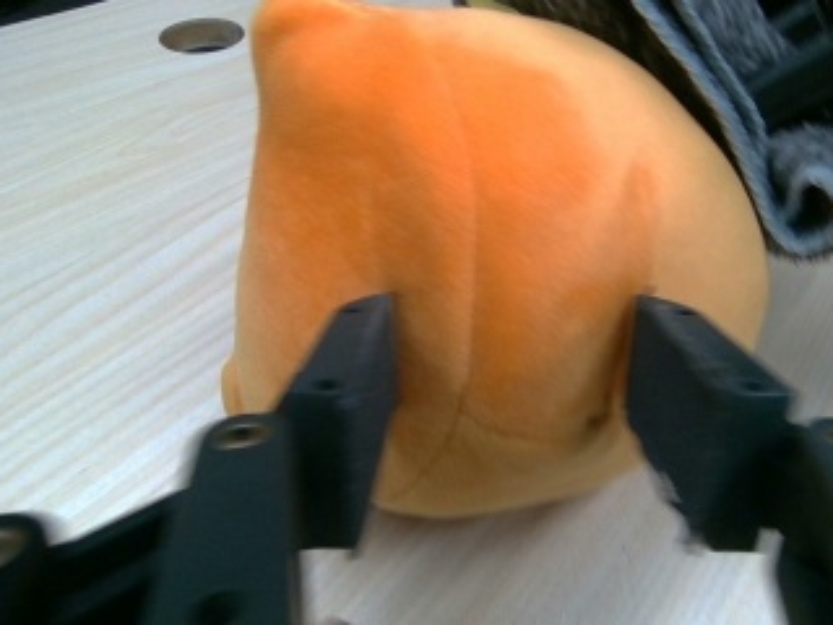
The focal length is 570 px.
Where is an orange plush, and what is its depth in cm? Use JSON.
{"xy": [485, 235], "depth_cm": 11.3}
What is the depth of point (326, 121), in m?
0.12
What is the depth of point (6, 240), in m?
0.22
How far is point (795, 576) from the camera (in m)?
0.07
